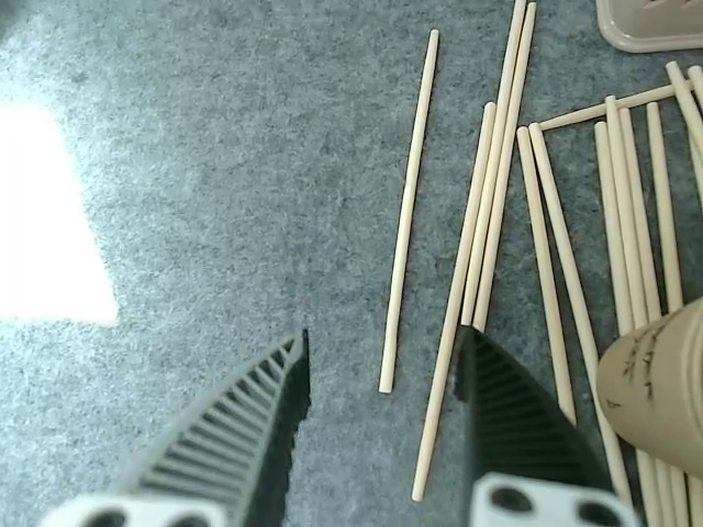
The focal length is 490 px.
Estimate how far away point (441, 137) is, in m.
0.258
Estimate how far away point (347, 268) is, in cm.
24.9
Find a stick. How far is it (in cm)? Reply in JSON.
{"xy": [428, 71], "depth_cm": 26.5}
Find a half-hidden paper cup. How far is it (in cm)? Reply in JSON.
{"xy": [650, 372], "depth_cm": 15.7}
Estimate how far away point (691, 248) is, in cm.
22.5
